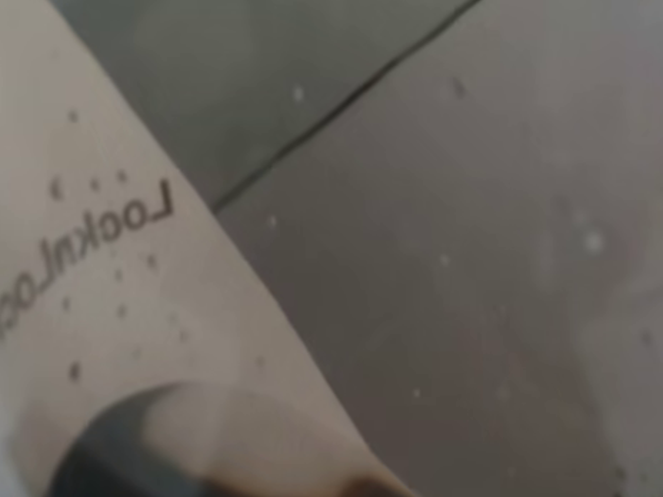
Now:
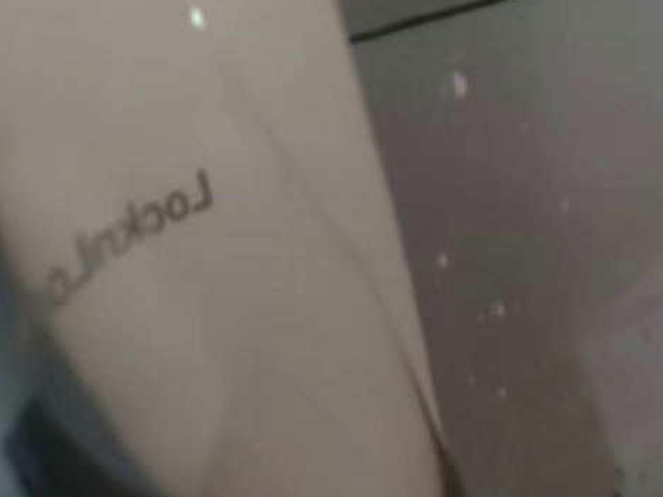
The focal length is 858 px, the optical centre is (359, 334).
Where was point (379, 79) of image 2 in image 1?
[268, 216]
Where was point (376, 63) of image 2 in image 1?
[261, 204]
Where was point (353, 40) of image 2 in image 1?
[235, 192]
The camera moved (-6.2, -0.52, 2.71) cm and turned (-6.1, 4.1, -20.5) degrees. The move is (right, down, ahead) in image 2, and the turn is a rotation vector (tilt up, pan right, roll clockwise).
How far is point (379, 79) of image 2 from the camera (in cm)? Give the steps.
Match in image 1: (268, 216)
Lens distortion: small
Without the rotation = (268, 216) rotated by (6.1, -4.1, 20.5) degrees = (269, 85)
Shift in x = 269 - 379 = -110 px
Pixels from centre = 269 - 359 = -90 px
Depth = (focal length * move right - pixels from centre * move ahead) / shift = (858 * (-6.2) - (-90) * 2.71) / (-110) = (-5319.6 - (-243.9)) / (-110) = -5075.7 / (-110) = 46.1 cm
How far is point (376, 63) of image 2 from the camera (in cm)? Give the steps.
Match in image 1: (261, 204)
Lens distortion: small
Without the rotation = (261, 204) rotated by (6.1, -4.1, 20.5) degrees = (267, 71)
Shift in x = 267 - 376 = -109 px
Pixels from centre = 267 - 359 = -92 px
Depth = (focal length * move right - pixels from centre * move ahead) / shift = (858 * (-6.2) - (-92) * 2.71) / (-109) = (-5319.6 - (-249.32)) / (-109) = -5070.28 / (-109) = 46.5 cm
